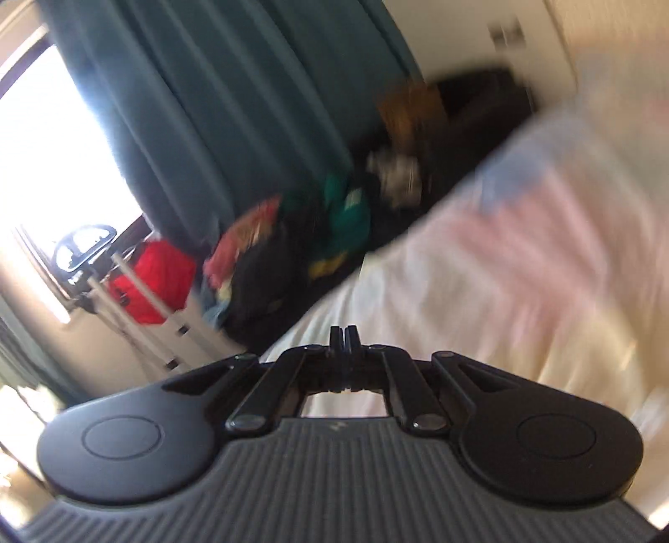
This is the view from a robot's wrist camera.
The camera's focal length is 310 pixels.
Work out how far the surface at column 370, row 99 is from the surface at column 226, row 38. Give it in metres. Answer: 0.775m.
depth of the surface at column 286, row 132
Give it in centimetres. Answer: 131.1cm.
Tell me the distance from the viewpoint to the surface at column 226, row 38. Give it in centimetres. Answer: 107.7cm.
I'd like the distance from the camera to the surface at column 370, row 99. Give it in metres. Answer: 1.429m.
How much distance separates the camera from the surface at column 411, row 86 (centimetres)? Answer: 131.9cm.
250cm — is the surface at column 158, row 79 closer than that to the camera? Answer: Yes.
